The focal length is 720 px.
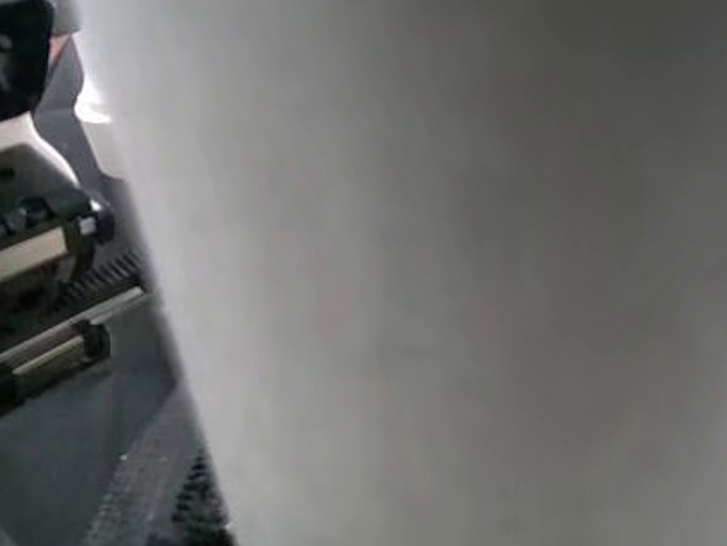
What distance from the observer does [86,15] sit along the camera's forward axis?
0.158 ft

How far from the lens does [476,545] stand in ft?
0.203

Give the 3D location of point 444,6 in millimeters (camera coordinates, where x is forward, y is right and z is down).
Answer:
(42, 5, -16)

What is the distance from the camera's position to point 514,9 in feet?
0.136

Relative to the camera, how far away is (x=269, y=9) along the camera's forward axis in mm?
43

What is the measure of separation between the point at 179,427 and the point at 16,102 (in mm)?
123

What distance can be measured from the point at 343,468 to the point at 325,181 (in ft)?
0.082

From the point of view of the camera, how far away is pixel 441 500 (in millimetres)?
60

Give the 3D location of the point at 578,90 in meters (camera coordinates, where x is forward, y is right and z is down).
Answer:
(0.043, 0.013, -0.011)

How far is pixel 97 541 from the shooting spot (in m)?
0.066

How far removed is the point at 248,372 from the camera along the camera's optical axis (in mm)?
59

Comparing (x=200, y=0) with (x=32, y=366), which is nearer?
(x=200, y=0)

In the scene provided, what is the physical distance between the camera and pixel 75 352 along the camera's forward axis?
0.613 feet

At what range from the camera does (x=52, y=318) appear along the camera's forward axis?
18.0cm

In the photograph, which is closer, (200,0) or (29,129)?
(200,0)

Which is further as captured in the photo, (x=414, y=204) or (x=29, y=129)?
(x=29, y=129)

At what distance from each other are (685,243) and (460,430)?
2.2 cm

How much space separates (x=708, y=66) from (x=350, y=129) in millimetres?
22

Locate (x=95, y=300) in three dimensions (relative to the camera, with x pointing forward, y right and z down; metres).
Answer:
(0.194, -0.071, 0.007)

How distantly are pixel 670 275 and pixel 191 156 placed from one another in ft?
0.111
